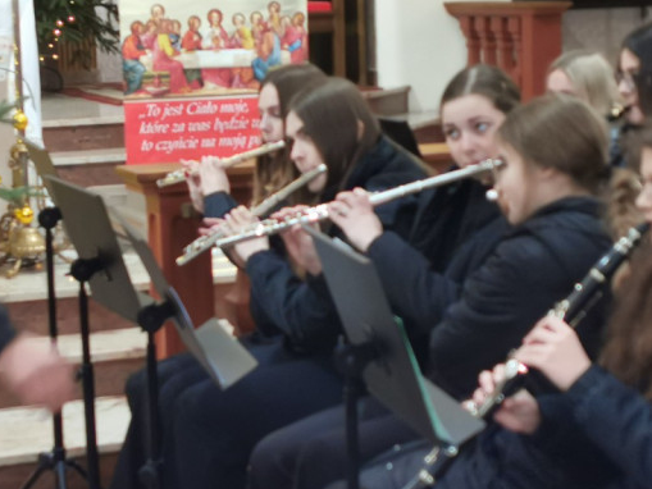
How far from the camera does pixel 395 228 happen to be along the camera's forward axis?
11.4ft

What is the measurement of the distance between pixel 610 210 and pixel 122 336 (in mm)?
2649

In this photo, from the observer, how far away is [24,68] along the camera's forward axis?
226 inches

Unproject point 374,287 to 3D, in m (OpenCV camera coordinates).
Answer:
(0.07, 0.06, 2.22)

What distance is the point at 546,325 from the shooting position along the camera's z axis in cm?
237

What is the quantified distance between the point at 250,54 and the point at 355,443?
9.11 feet

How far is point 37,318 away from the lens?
16.9 ft

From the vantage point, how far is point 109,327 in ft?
17.2

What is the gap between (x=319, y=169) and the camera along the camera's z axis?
3.49 metres

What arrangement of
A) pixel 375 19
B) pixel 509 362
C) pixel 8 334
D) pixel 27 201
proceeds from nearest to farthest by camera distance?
pixel 8 334
pixel 509 362
pixel 27 201
pixel 375 19

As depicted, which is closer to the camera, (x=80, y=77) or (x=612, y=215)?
(x=612, y=215)

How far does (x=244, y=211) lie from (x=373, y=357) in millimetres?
1266

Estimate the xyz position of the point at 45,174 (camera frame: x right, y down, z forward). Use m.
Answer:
(-0.63, -0.16, 3.42)

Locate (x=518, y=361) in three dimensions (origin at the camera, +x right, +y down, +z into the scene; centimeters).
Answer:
(31, 19, 247)

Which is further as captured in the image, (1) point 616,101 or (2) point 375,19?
(2) point 375,19

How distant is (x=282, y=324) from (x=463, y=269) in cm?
46

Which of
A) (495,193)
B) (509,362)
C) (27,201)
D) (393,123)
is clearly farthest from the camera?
(27,201)

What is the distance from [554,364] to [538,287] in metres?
0.47

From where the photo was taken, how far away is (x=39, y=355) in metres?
2.04

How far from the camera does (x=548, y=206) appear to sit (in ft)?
9.29

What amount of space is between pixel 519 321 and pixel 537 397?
19cm

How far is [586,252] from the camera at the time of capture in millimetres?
2767

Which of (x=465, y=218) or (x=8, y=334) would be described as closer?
(x=8, y=334)
